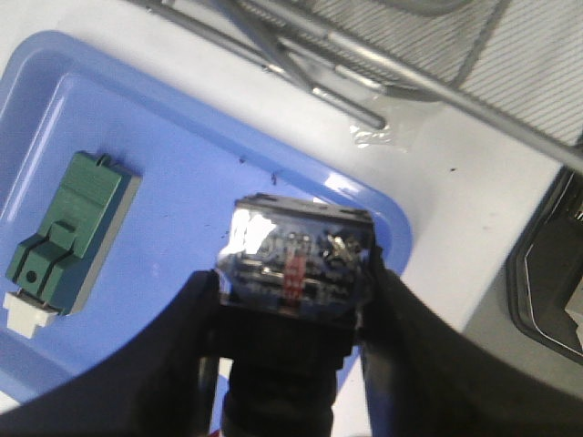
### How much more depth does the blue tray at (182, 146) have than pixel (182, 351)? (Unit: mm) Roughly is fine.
From the camera, the blue tray at (182, 146) is more distant than pixel (182, 351) by 262 millimeters.

